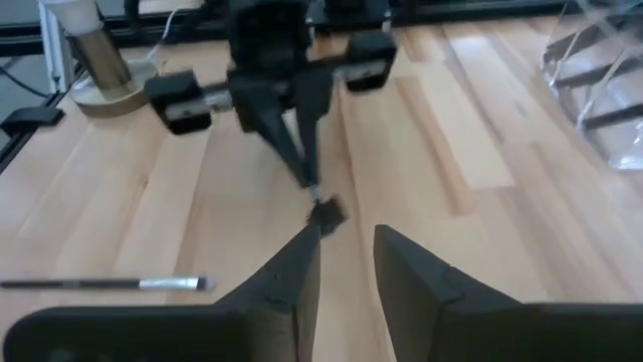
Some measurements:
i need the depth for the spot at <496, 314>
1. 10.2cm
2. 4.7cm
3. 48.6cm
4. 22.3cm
2

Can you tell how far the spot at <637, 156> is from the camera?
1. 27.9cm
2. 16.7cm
1

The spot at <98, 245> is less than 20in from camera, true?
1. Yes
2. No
1

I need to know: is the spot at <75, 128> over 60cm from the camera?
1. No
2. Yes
1

